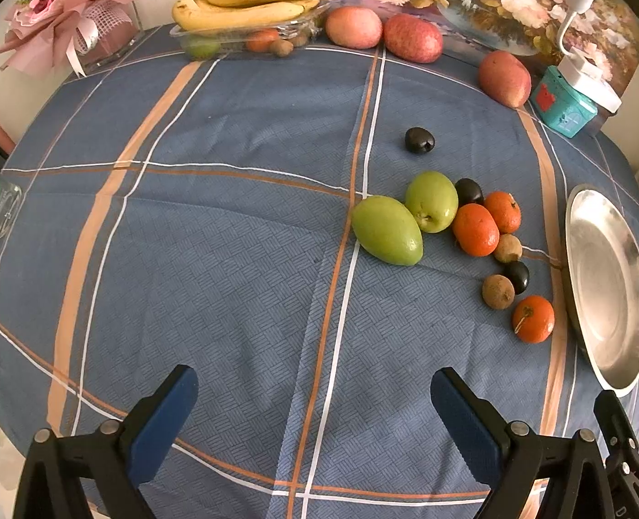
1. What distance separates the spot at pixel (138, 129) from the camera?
0.227 meters
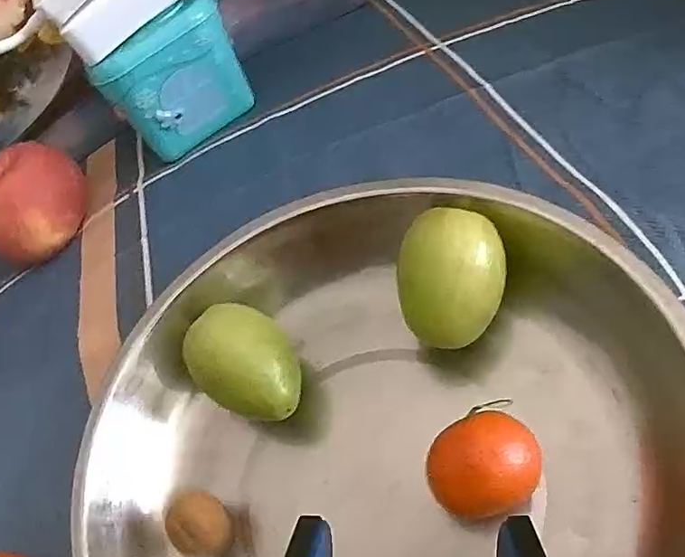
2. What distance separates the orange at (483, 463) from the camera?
0.144 meters
